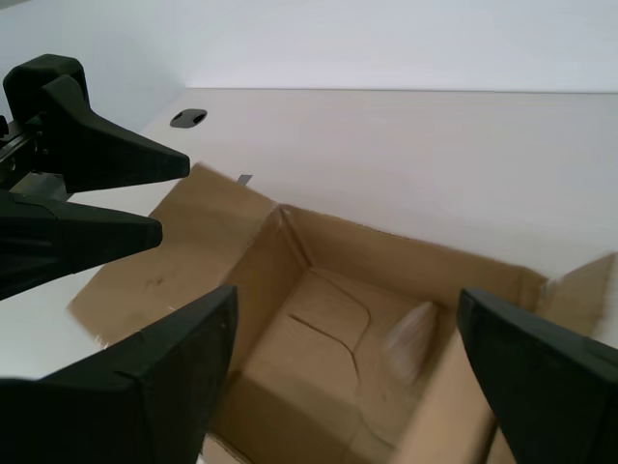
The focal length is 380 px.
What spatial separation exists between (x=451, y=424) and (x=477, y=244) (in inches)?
8.14

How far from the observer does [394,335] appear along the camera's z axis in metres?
0.35

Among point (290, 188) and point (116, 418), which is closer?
point (116, 418)

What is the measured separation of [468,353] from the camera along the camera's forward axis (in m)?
0.10

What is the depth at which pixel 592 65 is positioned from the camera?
16.90 inches

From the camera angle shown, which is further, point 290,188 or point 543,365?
point 290,188

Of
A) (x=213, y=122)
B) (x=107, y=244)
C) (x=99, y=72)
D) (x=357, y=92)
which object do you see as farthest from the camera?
(x=99, y=72)

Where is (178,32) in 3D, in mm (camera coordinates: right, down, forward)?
(-290, -422, 766)

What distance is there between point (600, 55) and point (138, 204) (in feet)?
2.27

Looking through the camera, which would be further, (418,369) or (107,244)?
(418,369)

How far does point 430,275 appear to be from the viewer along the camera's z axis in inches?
12.69

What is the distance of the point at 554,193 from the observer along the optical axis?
1.295 ft

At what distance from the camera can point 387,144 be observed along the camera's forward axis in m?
0.53

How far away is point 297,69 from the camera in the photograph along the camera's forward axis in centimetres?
67.5

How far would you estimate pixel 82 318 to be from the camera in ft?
0.88

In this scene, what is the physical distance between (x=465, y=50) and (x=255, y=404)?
0.50 meters

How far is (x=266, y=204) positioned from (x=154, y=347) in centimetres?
29.6

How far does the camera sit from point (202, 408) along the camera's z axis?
0.08m

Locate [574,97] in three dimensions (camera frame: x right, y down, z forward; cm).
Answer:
(32.4, -17.5, 46.8)

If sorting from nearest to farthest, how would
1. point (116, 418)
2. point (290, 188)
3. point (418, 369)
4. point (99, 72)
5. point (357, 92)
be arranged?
point (116, 418), point (418, 369), point (290, 188), point (357, 92), point (99, 72)

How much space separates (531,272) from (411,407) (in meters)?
0.15

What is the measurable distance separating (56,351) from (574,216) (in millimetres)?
651

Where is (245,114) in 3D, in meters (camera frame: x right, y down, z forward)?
(-0.140, -0.236, 0.728)
